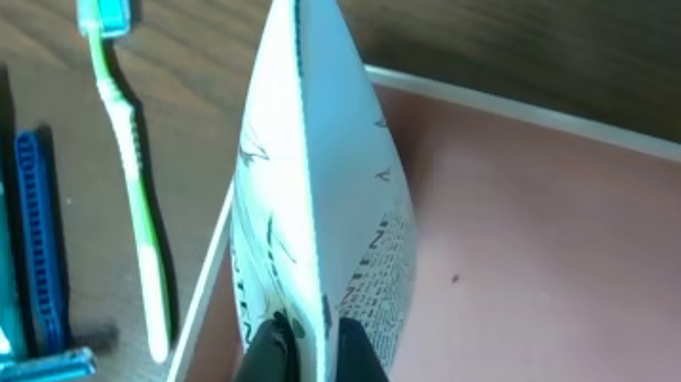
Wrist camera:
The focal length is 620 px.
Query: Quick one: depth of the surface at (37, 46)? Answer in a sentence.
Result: The camera is separated from the surface at (37, 46) by 297 mm.
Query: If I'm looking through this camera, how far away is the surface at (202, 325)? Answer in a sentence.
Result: The distance between the camera and the surface at (202, 325) comes out to 191 mm.
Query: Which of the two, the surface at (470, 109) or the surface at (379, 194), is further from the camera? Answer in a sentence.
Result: When the surface at (470, 109) and the surface at (379, 194) are compared by camera distance, the farther is the surface at (470, 109).
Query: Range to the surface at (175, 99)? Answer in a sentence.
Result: The surface at (175, 99) lies at roughly 290 mm from the camera.
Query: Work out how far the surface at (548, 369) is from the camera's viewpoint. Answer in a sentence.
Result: The distance between the lens and the surface at (548, 369) is 267 mm.
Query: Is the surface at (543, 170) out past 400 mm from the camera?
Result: no
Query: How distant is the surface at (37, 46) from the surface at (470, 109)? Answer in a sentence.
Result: A straight line from the surface at (470, 109) to the surface at (37, 46) would be 221 mm long.
